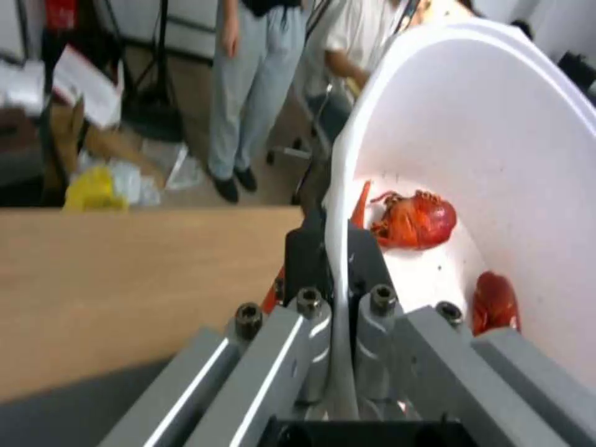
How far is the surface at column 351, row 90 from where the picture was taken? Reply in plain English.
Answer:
157 centimetres from the camera.
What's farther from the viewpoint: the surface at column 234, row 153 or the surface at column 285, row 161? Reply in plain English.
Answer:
The surface at column 285, row 161 is more distant.
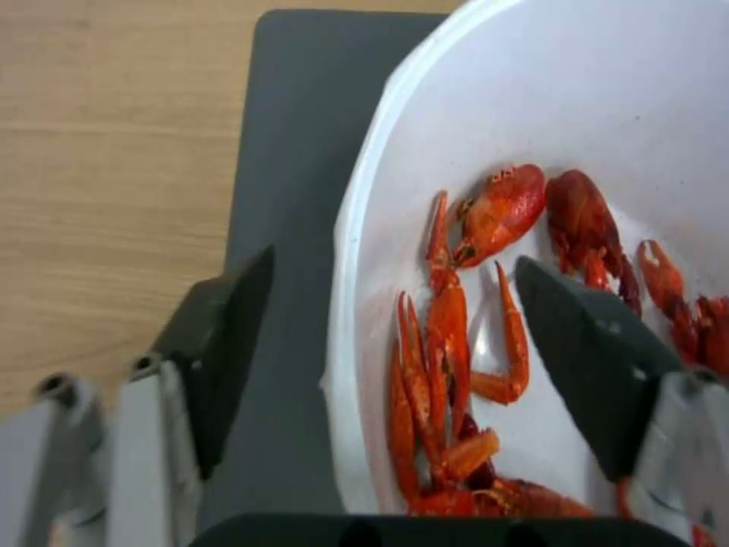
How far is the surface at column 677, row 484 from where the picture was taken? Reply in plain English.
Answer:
8 centimetres from the camera.
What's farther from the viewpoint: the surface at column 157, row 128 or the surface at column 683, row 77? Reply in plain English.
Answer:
The surface at column 157, row 128 is more distant.
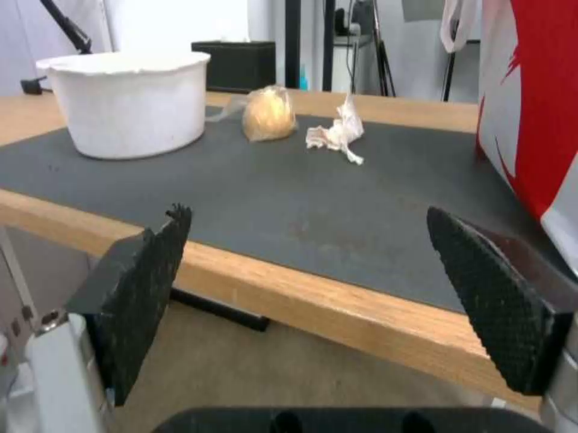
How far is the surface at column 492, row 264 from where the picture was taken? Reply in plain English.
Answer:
9 centimetres from the camera.
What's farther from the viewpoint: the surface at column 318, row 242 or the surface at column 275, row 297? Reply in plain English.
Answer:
The surface at column 318, row 242 is more distant.
